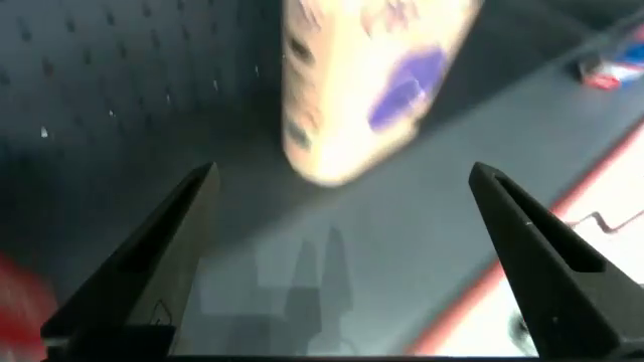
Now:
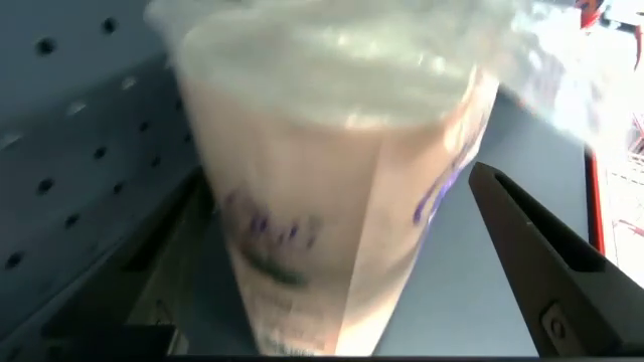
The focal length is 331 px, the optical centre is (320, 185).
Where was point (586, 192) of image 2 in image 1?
[586, 163]
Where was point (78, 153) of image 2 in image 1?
out of view
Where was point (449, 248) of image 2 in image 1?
[440, 152]
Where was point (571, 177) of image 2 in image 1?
[581, 149]
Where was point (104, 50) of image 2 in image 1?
out of view
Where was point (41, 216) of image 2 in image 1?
[206, 14]
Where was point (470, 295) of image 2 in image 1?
[438, 181]
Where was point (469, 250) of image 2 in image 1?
[455, 159]
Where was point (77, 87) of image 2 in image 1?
out of view
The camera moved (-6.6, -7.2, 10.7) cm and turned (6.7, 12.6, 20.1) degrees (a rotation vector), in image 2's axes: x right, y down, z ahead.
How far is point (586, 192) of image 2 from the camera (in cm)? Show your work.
Same point in image 1: (586, 163)
Lens distortion: small
Without the rotation = (586, 163) rotated by (-6.7, -12.6, -20.1) degrees = (468, 136)
Parallax in x = 468 − 586 = -118 px
Pixels from centre = 468 − 320 = 148 px
Depth = (focal length × move right − pixels from centre × move ahead) / parallax = (331 × (-6.6) − 148 × 10.7) / (-118) = (-2184.6 − 1583.6) / (-118) = -3768.2 / (-118) = 31.9 cm
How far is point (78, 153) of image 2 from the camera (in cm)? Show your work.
Same point in image 1: out of view, so can't triangulate
Depth ≈ 14.4 cm
